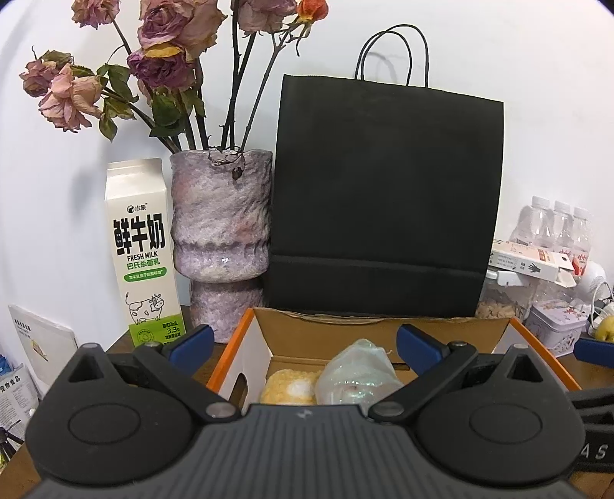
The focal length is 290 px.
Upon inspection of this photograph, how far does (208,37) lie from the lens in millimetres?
187

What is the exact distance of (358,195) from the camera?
0.287 metres

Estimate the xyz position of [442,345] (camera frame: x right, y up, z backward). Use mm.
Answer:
(53, -35, -99)

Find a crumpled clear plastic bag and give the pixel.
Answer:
[359, 374]

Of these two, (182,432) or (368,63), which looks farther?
(368,63)

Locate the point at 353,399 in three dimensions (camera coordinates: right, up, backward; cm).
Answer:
(2.8, -8.5, -15.4)

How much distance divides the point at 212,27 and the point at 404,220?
26.9 centimetres

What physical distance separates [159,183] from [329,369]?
257 mm

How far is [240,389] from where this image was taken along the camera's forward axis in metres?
0.228

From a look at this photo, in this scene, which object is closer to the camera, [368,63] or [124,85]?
[124,85]

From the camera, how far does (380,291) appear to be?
12.23 inches

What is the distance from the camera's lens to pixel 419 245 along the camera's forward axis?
29.3cm

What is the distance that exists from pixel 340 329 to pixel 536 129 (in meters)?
0.455

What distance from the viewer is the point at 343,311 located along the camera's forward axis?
12.62 inches

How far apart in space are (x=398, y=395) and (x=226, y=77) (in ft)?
1.455

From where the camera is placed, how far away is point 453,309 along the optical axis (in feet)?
1.004

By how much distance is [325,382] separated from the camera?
16.9 centimetres

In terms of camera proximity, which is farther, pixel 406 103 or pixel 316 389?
pixel 406 103
